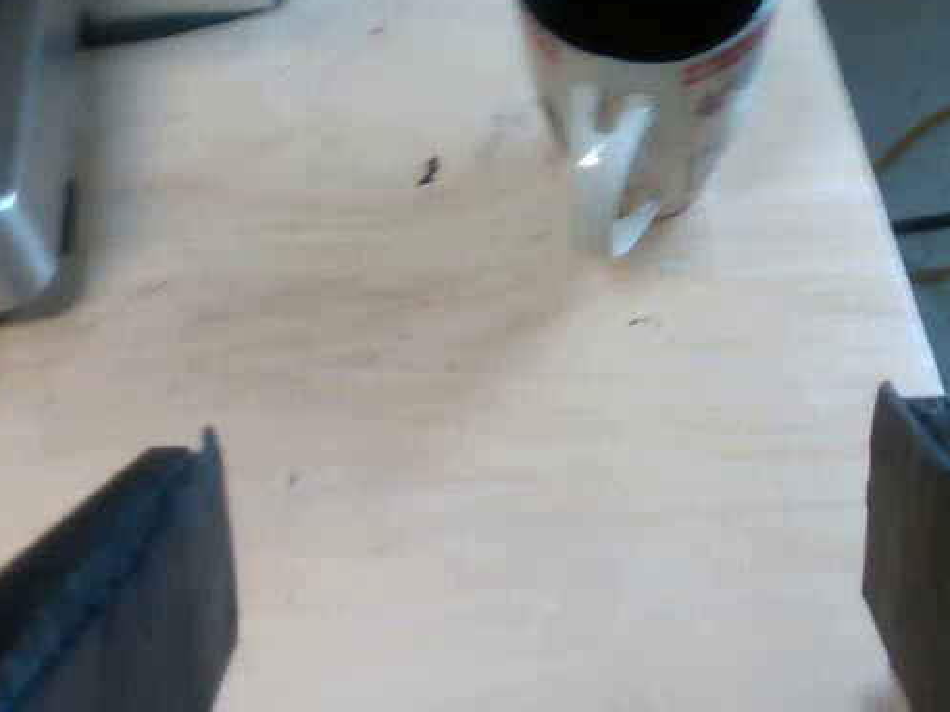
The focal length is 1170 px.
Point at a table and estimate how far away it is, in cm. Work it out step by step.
Location: (449, 385)
Edge pixels: (79, 302), (912, 302)
Apparent span = 912 - 79 = 833 px
True span ≈ 30.0 cm
Distance from the camera = focal length × true span / apparent span = 1170 × 30.0 / 833 = 42.1 cm
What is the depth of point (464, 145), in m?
0.466
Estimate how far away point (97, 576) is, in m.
0.081
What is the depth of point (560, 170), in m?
0.455
